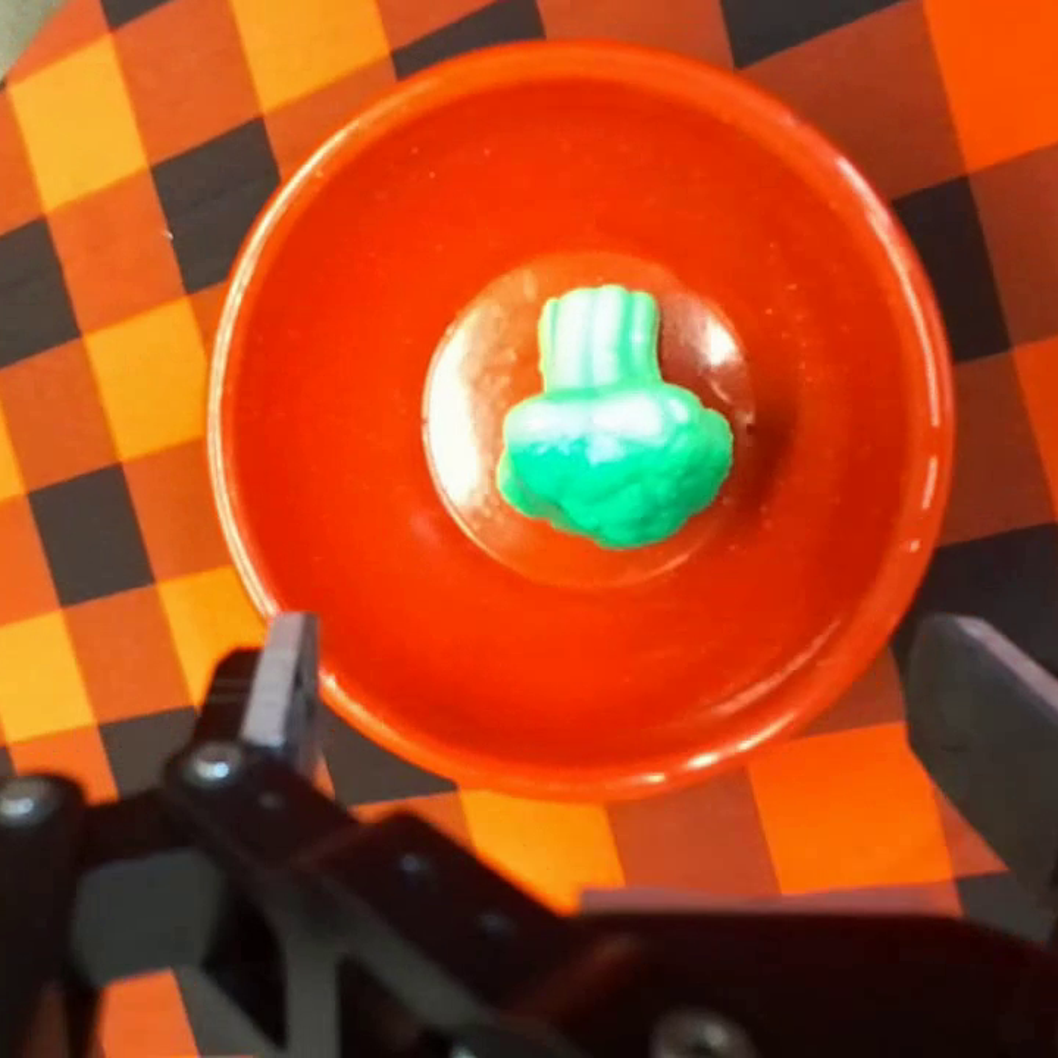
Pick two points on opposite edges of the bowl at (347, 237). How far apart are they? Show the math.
Physical span ≈ 16.1 cm
Opposite edges: (368, 106), (797, 729)
Span in the image = √((797 − 368)² + (729 − 106)²) = 756 px
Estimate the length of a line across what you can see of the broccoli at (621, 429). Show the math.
Physical span ≈ 5.2 cm
Opposite edges: (584, 537), (659, 323)
Span in the image = √((659 − 584)² + (537 − 323)²) = 227 px
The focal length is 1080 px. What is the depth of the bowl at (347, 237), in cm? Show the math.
Distance = focal length × physical span / span in the image = 1080 × 16.1 / 756 = 23.0 cm
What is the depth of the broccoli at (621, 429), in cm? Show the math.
Distance = focal length × physical span / span in the image = 1080 × 5.2 / 227 = 24.7 cm
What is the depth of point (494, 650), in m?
0.282
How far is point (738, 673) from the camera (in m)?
0.252
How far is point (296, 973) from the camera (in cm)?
9.9
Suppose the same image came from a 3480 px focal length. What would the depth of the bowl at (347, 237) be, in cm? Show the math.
Distance = focal length × physical span / span in the image = 3480 × 16.1 / 756 = 74.1 cm
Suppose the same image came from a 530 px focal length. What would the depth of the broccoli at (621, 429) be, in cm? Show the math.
Distance = focal length × physical span / span in the image = 530 × 5.2 / 227 = 12.1 cm
